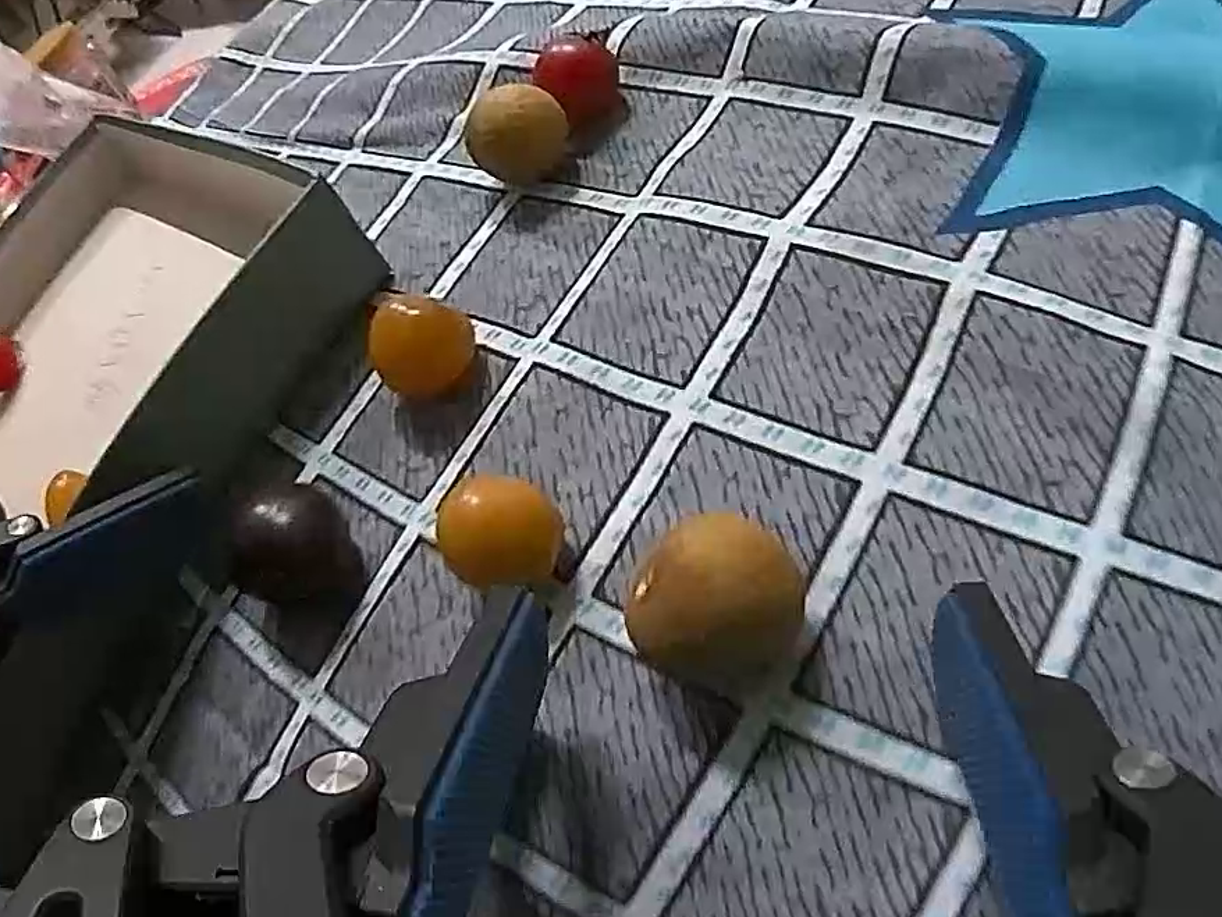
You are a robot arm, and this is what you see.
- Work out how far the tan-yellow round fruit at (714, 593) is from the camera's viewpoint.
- ~0.117 m
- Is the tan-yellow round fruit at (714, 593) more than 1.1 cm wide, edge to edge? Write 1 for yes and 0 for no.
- 1
